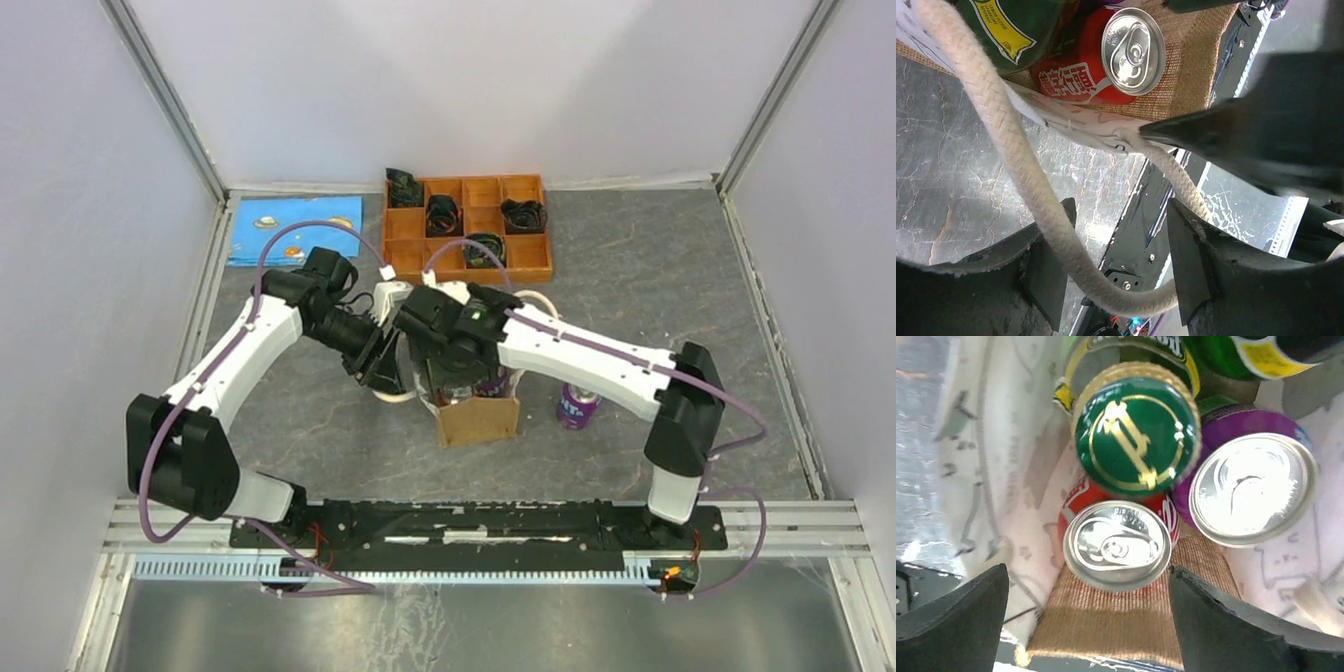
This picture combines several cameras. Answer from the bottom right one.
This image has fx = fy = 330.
Do you know how wide the green-capped bottle @ <1138, 437> is?
26 millimeters
which of the red can @ <1117, 546> and the green-capped bottle @ <1138, 437> does the camera see from farther away
the red can
